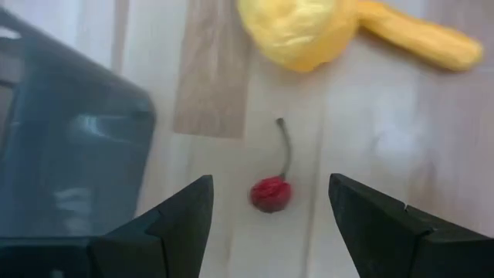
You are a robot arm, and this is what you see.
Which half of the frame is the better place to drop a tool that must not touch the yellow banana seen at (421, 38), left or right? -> Left.
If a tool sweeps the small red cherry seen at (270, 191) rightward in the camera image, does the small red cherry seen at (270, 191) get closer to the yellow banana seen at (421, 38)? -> Yes.
